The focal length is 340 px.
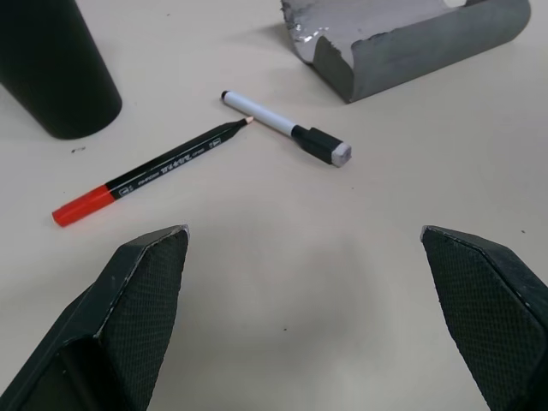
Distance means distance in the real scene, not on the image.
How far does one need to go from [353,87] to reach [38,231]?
0.696 ft

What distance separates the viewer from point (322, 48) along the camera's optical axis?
237 millimetres

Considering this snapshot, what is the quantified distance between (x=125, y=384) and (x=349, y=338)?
9.4 centimetres

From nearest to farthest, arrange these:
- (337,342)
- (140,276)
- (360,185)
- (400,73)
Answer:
1. (140,276)
2. (337,342)
3. (360,185)
4. (400,73)

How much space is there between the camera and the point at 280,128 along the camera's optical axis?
220mm

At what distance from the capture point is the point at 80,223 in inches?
7.66

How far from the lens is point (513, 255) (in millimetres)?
72

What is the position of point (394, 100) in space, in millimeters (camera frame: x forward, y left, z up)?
(230, -82, 72)

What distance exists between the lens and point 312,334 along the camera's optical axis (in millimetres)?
139

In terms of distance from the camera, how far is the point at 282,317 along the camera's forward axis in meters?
0.145

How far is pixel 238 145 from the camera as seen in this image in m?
0.219

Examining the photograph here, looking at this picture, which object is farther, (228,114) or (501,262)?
(228,114)

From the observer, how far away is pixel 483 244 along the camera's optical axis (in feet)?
0.254

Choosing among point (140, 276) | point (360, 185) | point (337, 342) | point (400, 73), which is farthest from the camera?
point (400, 73)

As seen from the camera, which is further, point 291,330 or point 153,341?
point 291,330

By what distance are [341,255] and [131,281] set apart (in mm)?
113

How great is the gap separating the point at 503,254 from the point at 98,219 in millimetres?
194

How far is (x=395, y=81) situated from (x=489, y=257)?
0.644ft

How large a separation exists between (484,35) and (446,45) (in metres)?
0.035

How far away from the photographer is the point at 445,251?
8.9 centimetres

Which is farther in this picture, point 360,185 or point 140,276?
point 360,185

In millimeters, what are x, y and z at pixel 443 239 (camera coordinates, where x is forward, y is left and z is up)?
(91, -46, -9)

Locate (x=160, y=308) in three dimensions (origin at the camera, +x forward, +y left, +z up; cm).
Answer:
(7.8, 2.6, -2.4)
